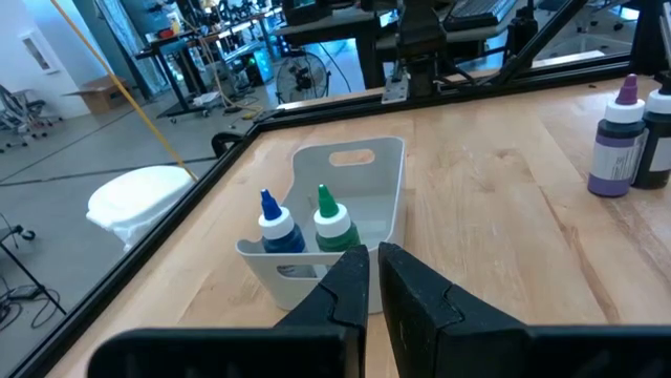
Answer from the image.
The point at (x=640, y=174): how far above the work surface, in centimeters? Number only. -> 1.9
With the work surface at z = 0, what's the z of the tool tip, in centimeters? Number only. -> 18.5
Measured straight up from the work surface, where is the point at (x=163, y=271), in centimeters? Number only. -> 0.0
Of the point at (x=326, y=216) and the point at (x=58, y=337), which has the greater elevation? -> point at (x=326, y=216)
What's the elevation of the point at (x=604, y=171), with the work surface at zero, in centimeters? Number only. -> 3.2
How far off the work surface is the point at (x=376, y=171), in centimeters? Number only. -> 4.1
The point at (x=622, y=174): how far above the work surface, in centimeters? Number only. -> 2.9
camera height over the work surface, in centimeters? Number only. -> 26.1
